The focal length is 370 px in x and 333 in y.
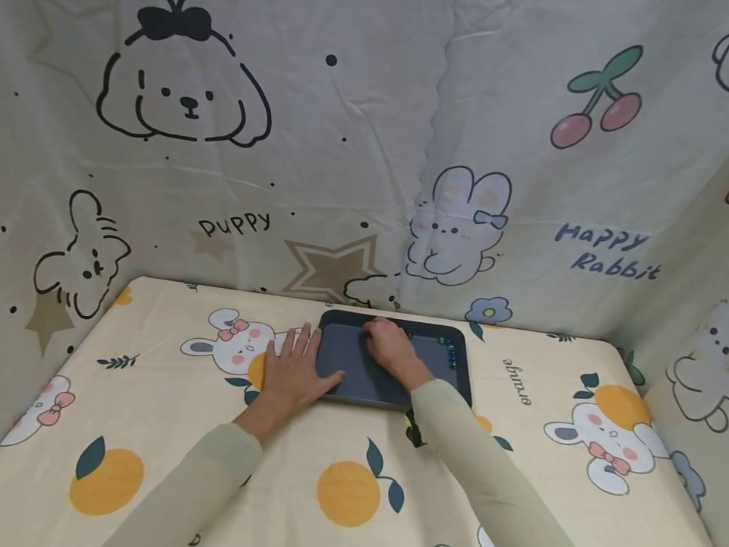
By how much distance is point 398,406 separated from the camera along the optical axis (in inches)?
23.75

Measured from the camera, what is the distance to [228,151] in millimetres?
552

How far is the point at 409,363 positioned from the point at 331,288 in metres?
0.25

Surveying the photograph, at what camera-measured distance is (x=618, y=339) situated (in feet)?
2.57

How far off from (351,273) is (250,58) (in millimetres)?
406

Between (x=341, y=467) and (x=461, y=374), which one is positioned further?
(x=461, y=374)

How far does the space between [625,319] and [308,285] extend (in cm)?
62.5

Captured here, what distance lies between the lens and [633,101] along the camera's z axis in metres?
0.49

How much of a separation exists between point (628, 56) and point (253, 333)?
0.69m

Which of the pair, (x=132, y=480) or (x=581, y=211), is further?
(x=581, y=211)

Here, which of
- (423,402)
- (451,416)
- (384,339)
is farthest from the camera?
(384,339)

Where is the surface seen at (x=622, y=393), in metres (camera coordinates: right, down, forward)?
(0.463, 0.240, 0.689)

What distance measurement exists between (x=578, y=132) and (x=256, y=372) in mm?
619

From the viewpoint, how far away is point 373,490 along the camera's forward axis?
52.1cm

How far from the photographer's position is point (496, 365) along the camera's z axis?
70.9 cm

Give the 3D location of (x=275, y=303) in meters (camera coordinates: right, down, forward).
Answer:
(-0.181, 0.069, 0.751)

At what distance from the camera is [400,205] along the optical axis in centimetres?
59.5

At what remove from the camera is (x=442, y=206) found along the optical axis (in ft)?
1.97

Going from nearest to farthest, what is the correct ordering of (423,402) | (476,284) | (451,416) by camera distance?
1. (451,416)
2. (423,402)
3. (476,284)

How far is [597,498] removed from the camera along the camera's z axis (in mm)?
554

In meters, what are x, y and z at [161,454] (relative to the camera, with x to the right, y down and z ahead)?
(-0.287, 0.284, 0.516)

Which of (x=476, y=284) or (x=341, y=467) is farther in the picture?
(x=476, y=284)

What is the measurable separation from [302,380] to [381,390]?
15.1 centimetres
